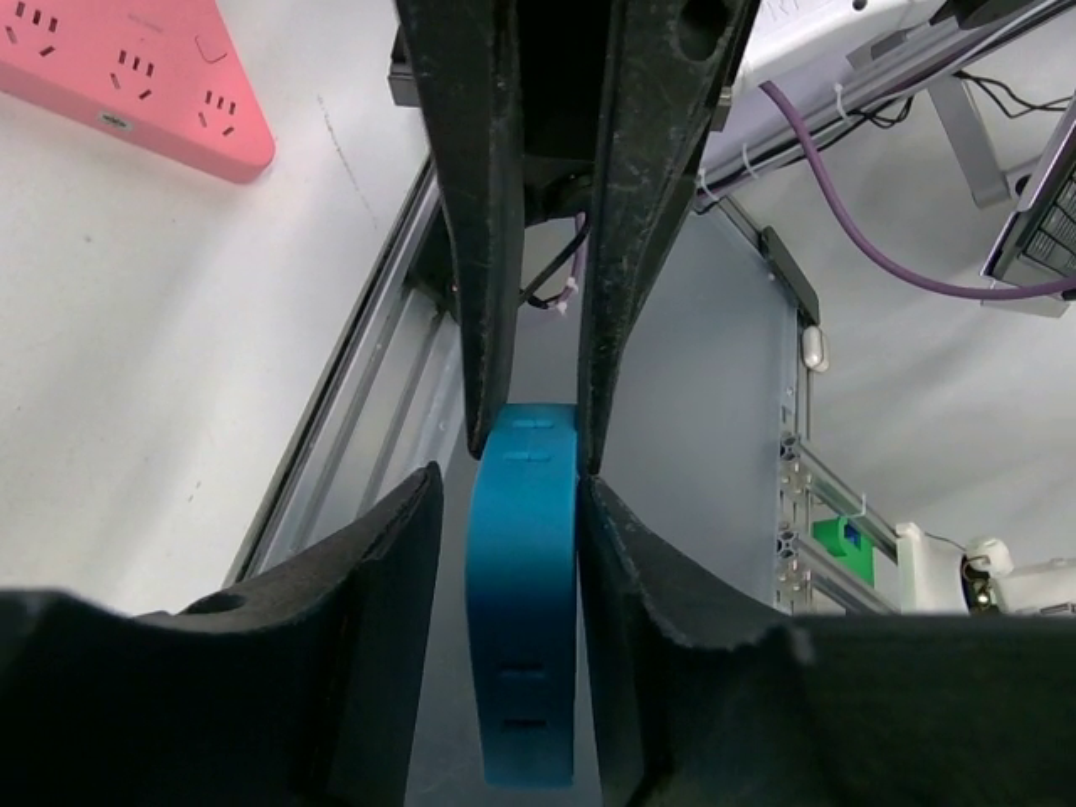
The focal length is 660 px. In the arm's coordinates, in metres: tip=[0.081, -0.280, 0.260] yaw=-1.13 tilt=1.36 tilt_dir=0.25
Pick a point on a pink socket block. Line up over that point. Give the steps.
Pink socket block: pixel (147, 71)
Going straight down, the gripper lands at: (188, 590)
Gap right in the image: about -0.086 m
Gap up in the image: about 0.252 m
Image right, in the arm's axes = (cos(yaw), sin(yaw)) = (cos(-1.13), sin(-1.13)) = (0.427, -0.904)
Image up, in the arm's axes = (-sin(yaw), cos(yaw)) = (0.904, 0.427)
Move = gap right * image right + gap up * image up = -0.086 * (0.427, -0.904) + 0.252 * (0.904, 0.427) = (0.191, 0.185) m
New position = tip + move = (0.081, -0.280) + (0.191, 0.185) = (0.272, -0.095) m
Length of the move = sqrt(0.191^2 + 0.185^2) = 0.266 m
Lined up already (within 0.02 m)? 0.266 >= 0.02, so no
